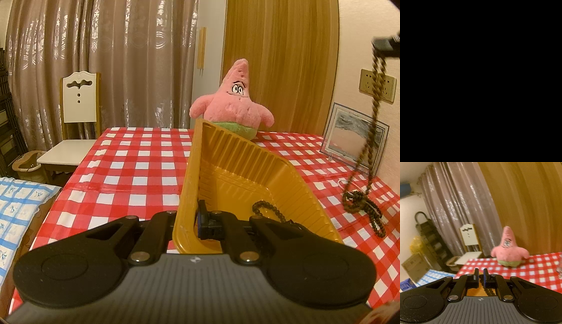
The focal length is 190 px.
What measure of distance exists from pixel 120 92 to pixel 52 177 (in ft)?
2.720

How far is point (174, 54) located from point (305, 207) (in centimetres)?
129.5

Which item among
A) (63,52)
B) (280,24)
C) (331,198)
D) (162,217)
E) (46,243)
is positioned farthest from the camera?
(63,52)

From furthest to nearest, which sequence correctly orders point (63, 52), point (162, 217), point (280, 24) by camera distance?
point (63, 52)
point (280, 24)
point (162, 217)

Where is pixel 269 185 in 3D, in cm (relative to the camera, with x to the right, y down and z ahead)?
(14.7, 5.4, 34.6)

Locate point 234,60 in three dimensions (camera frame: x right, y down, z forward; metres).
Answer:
(0.121, -0.302, 0.514)

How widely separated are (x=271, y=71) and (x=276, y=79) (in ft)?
0.123

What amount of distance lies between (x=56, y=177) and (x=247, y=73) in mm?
1379

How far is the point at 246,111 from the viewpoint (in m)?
0.463

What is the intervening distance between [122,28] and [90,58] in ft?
1.069

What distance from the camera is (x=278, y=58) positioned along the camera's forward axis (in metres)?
0.520

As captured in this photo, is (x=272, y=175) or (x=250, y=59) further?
(x=250, y=59)

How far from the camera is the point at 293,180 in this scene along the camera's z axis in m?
0.291

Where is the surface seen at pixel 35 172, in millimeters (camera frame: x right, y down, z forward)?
(-1291, 120, 1100)

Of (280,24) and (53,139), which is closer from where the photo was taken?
(280,24)

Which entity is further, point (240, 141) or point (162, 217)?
point (240, 141)

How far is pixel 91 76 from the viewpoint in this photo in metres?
1.104

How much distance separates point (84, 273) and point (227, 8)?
2.106 feet

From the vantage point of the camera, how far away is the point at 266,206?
11.22 inches

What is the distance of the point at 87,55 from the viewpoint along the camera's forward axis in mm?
1069

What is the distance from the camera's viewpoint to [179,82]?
1302mm

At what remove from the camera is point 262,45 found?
496mm

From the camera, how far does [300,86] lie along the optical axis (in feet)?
1.880
